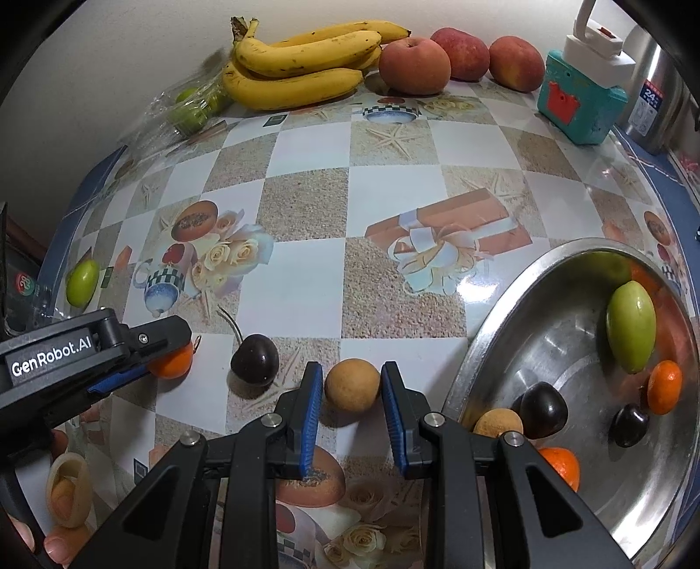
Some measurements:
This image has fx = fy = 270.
Q: camera to the counter at x=306, y=285 distance pls
A: 155mm
Q: Estimate the camera's range to the dark cherry at x=255, y=359.
A: 125mm
Q: How far does the mandarin at x=173, y=362 lie from the point of view of this shot?
A: 129mm
Q: Find the depth of the small tan round fruit at x=352, y=384.
A: 111mm
Q: what is distance between the mandarin at x=173, y=362 and the surface at x=256, y=295
A: 66mm
Q: Which of these two is further from the camera: the steel bowl at x=502, y=315, the surface at x=204, y=230?
A: the surface at x=204, y=230
